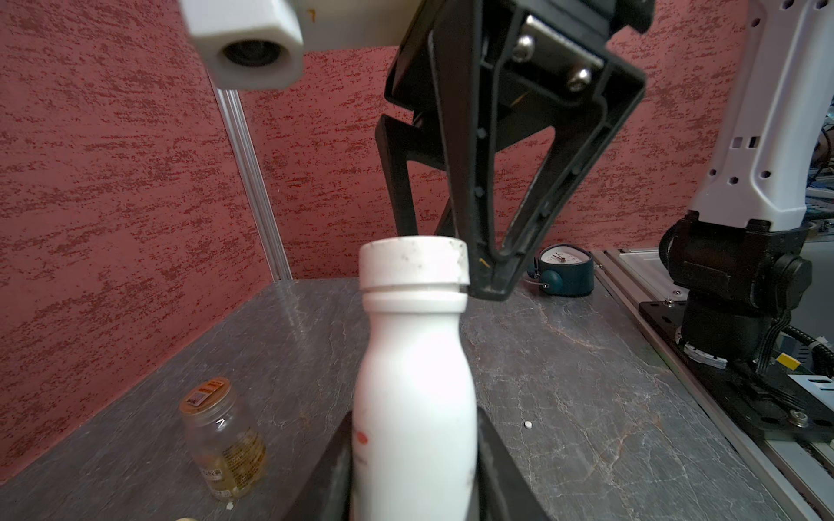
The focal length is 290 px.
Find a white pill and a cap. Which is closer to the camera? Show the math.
White pill: pixel (528, 423), depth ≈ 29.0 cm
Cap: pixel (414, 262), depth ≈ 7.3 cm
Comparison: 7.3 < 29.0
Closer to the camera: cap
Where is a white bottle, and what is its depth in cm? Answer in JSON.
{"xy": [415, 383], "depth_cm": 6.9}
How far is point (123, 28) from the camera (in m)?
0.46
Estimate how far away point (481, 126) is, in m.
0.09
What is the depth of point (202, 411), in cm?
23.7
